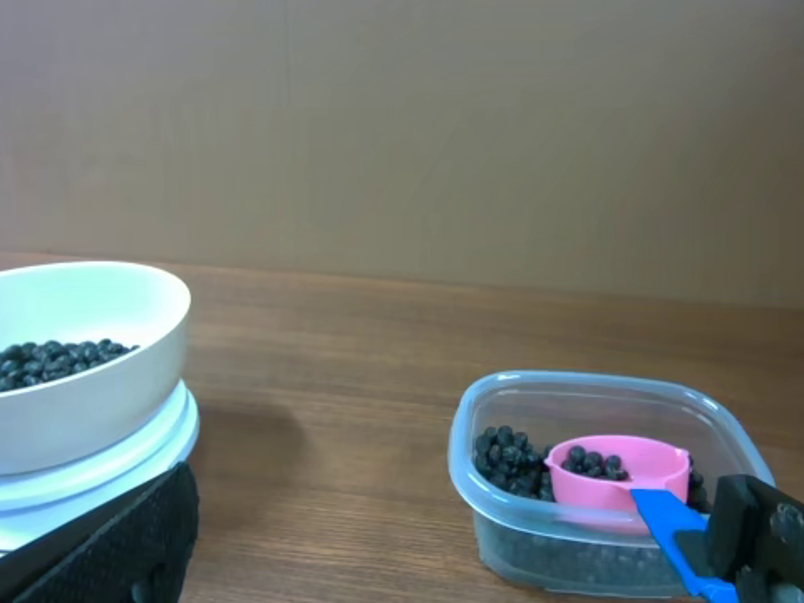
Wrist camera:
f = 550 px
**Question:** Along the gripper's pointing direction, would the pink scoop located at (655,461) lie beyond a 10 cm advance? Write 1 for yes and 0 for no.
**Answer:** 1

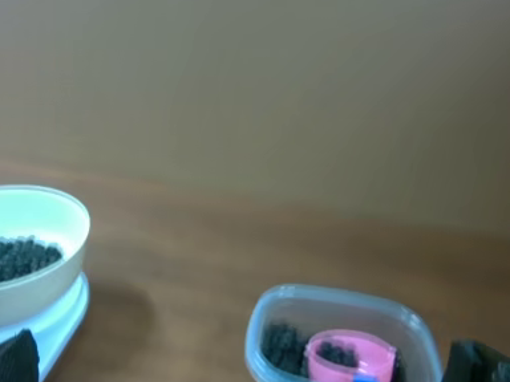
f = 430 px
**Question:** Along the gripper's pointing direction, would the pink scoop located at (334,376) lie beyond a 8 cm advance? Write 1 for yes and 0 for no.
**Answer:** 1

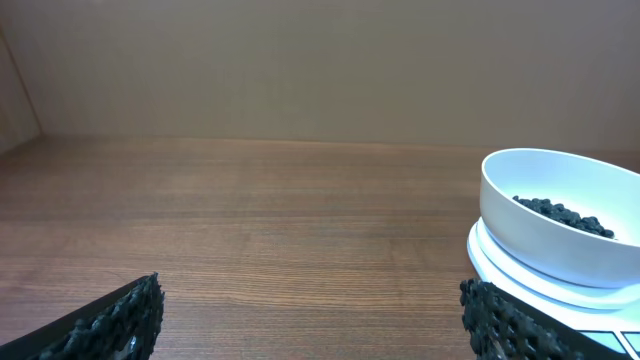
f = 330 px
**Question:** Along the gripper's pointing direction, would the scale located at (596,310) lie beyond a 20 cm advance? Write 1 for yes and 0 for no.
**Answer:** 0

